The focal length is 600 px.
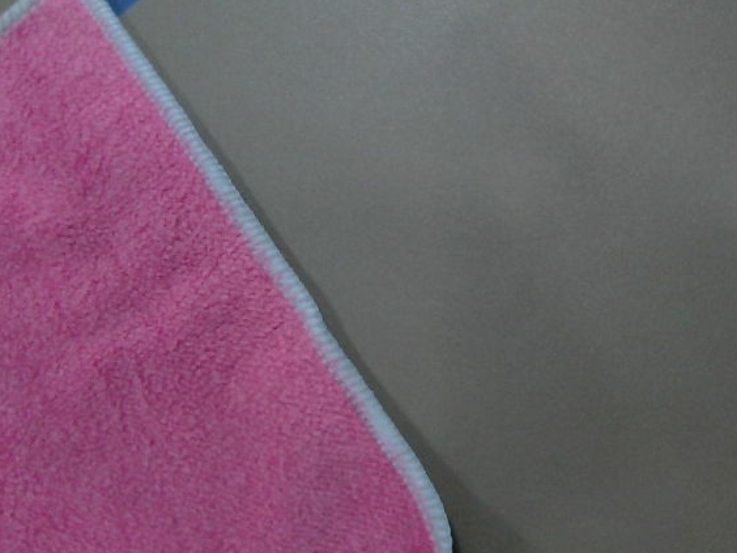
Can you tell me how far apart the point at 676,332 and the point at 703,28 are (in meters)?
0.079

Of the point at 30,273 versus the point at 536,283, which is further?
the point at 30,273

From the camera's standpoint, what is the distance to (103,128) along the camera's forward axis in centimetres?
19.2

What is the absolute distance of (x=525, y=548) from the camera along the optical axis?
15.6 centimetres

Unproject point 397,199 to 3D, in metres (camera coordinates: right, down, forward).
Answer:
(0.008, -0.022, 0.170)

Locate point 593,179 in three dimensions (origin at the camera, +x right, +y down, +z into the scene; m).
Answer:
(0.059, -0.026, 0.158)

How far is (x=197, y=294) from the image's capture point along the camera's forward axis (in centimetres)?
18.1

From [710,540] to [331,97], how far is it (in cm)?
15.4

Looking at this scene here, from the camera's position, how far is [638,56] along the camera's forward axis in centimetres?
15.7

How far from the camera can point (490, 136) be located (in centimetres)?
16.5

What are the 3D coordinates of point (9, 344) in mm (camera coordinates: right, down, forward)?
(-114, 22, 194)

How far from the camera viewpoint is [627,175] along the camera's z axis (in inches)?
6.15

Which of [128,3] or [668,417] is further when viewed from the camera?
[128,3]

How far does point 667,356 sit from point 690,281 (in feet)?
0.065

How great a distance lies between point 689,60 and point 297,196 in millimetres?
111

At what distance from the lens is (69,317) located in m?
0.190

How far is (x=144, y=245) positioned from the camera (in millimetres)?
186

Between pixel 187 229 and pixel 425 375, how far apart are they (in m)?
0.084

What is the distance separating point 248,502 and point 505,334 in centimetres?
8.7

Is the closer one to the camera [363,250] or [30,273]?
[363,250]

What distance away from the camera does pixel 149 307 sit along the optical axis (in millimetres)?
184
